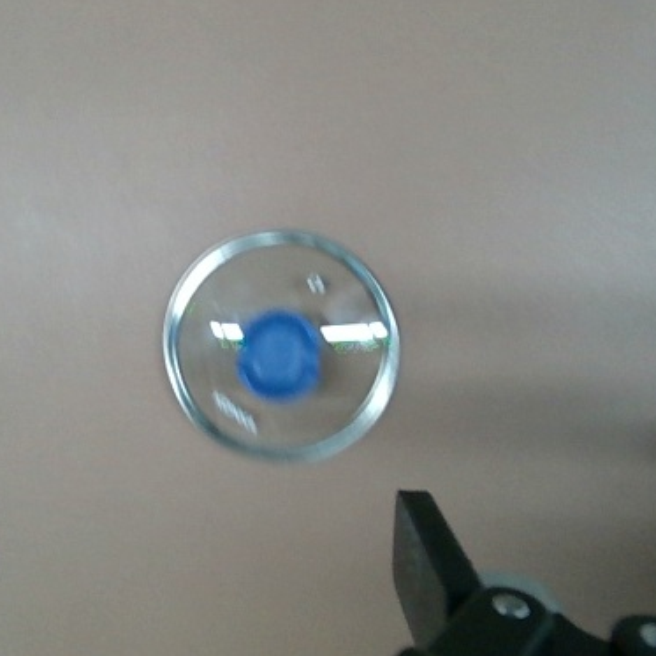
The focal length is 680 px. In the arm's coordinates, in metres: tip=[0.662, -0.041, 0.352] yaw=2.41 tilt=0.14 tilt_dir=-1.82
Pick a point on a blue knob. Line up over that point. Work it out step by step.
Blue knob: pixel (276, 364)
Where the gripper would land: (252, 378)
Error right in the image ~ 0.017 m
Error up in the image ~ 0.010 m
Image right, in the arm's axes = (cos(yaw), sin(yaw)) = (cos(2.41), sin(2.41)) = (-0.744, 0.668)
Image up, in the arm's axes = (-sin(yaw), cos(yaw)) = (-0.668, -0.744)
Move = error right * image right + error up * image up = 0.017 * (-0.744, 0.668) + 0.010 * (-0.668, -0.744) = (-0.019, 0.004) m
Goal = tip + move = (0.662, -0.041) + (-0.019, 0.004) = (0.643, -0.037) m
Length of the move = sqrt((-0.019)**2 + 0.004**2) = 0.019 m
Lined up to begin with (within 0.02 m)? 0.019 < 0.02, so yes
